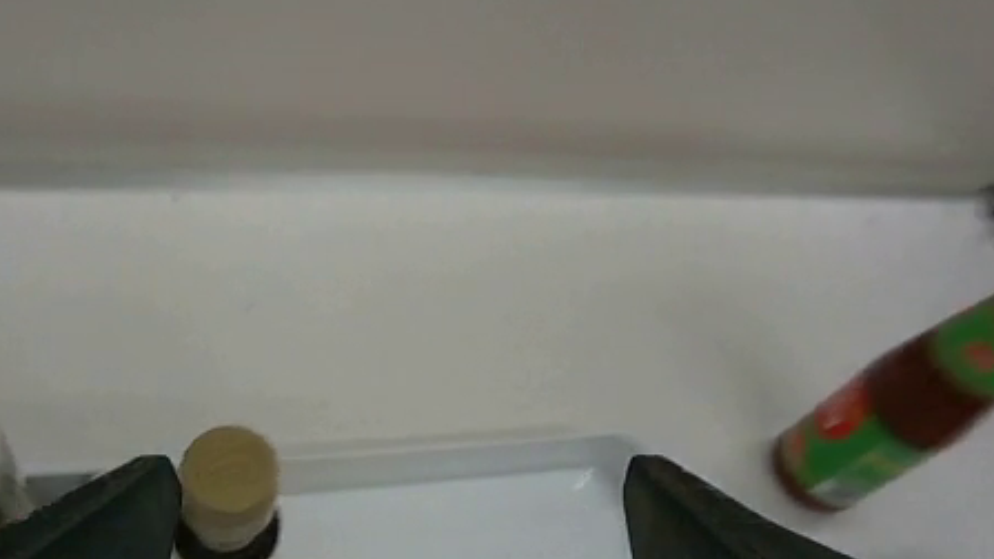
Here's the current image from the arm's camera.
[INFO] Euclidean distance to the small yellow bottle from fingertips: 125 millimeters
